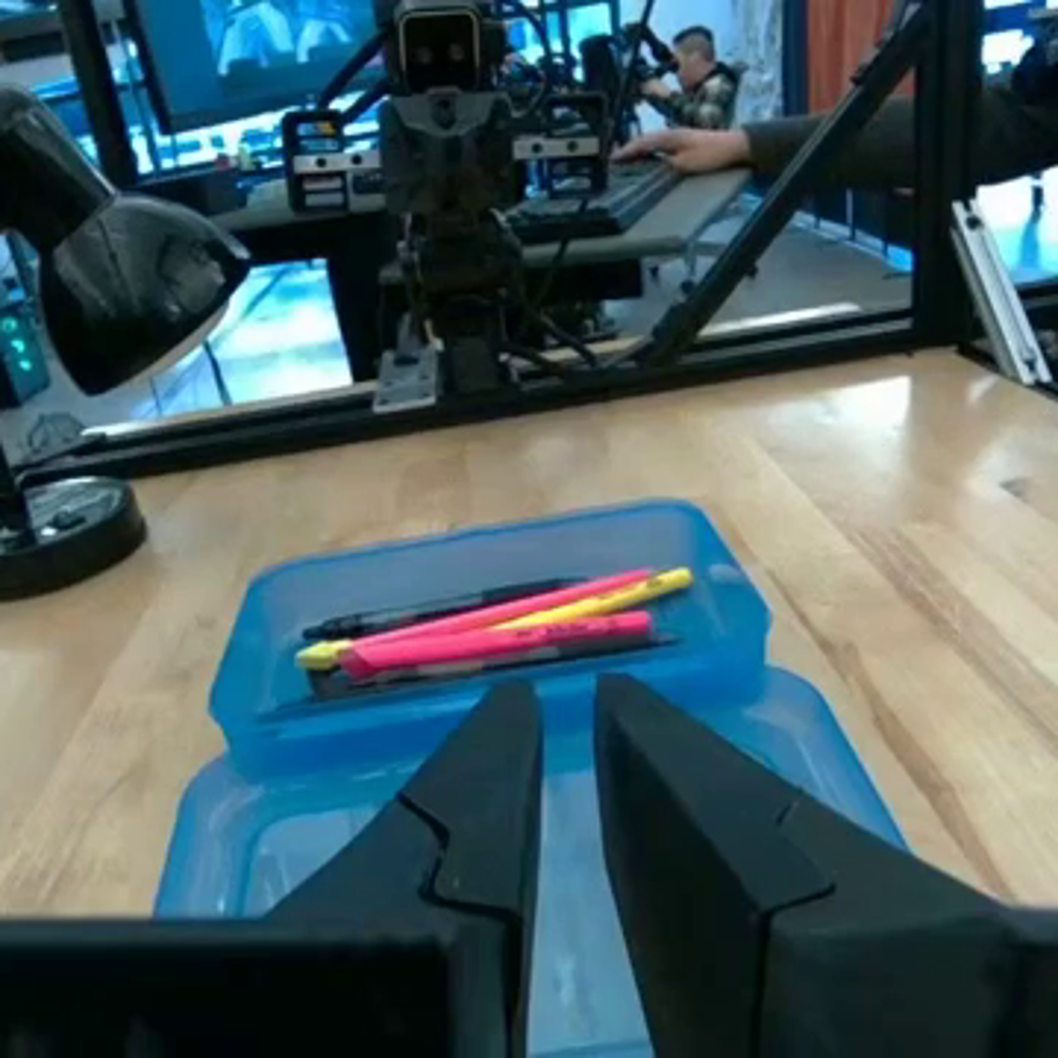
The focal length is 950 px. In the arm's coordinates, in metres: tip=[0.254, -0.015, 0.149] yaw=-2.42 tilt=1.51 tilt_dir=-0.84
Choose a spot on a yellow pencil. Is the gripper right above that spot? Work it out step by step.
Yellow pencil: pixel (668, 586)
Spot straight below the gripper: below the picture
Offset right in the picture ≈ 0.059 m
Offset up in the picture ≈ 0.289 m
Picture right, in the arm's axes = (cos(yaw), sin(yaw)) = (cos(-2.42), sin(-2.42)) = (-0.751, -0.661)
Picture up, in the arm's axes = (-sin(yaw), cos(yaw)) = (0.661, -0.751)
Move = offset right * picture right + offset up * picture up = 0.059 * (-0.751, -0.661) + 0.289 * (0.661, -0.751) = (0.147, -0.256) m
Goal = tip + move = (0.254, -0.015) + (0.147, -0.256) = (0.401, -0.271) m
Distance to move = sqrt(0.147^2 + (-0.256)^2) = 0.295 m
Lined up (within 0.02 m)? 0.295 >= 0.02, so no
